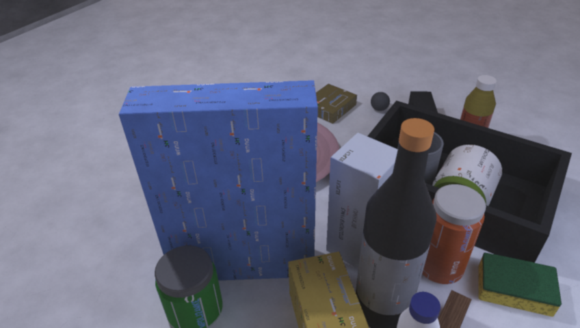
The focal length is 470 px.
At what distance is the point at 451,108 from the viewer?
3.212ft

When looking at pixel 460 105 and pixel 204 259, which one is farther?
pixel 460 105

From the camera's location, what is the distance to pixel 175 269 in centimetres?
57.0

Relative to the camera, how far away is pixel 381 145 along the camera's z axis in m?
0.599

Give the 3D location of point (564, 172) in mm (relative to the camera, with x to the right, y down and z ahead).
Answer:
(420, 13, 716)

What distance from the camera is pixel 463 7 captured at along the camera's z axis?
4.465 feet

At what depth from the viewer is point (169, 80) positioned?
3.576 ft

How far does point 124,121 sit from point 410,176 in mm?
295

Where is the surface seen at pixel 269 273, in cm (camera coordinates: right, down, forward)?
(-2.9, 15.5, 66.3)

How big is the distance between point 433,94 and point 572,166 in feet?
1.011

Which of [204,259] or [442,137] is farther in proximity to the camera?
[442,137]

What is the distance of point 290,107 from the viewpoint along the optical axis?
1.568ft

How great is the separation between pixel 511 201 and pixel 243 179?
48.0cm

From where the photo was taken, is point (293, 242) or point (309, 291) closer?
point (309, 291)

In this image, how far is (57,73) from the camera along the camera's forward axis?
1.125 metres

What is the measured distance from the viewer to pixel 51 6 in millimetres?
1391

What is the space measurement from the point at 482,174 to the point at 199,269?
1.427 ft
